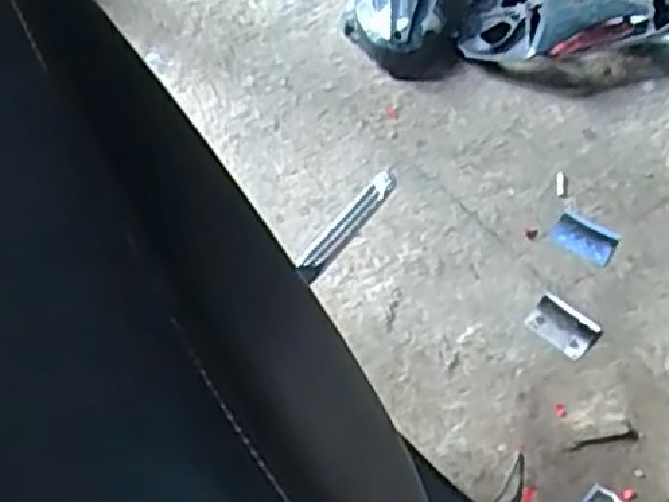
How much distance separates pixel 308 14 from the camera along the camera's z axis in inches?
60.83

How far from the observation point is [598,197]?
4.390 ft

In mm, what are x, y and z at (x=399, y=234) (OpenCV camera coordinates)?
(92, -23, 1304)

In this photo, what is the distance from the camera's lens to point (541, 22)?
1.391 meters

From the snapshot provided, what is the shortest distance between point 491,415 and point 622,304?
0.248 metres

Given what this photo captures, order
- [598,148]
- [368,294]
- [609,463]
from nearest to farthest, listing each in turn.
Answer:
1. [609,463]
2. [368,294]
3. [598,148]

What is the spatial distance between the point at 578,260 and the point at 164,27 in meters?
0.775

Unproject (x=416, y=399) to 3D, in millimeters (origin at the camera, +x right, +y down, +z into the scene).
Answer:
(106, 190, 1184)

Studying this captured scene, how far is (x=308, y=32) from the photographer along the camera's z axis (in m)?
1.525

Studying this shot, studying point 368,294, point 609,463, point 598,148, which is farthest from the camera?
point 598,148

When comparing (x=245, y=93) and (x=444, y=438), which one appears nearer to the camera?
(x=444, y=438)

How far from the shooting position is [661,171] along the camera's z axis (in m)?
1.357

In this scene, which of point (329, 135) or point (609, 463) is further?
point (329, 135)

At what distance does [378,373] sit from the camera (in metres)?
1.203

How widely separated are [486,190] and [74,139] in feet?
3.067

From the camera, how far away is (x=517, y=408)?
1169 millimetres

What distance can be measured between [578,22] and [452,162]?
29.0cm

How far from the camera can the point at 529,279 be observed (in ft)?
4.140

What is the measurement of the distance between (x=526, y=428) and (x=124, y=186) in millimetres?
784

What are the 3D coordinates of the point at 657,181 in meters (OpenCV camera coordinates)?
(0.477, -0.103, 1.348)

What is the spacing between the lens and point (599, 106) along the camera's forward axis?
143.6cm

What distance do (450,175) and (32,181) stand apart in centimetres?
92.4
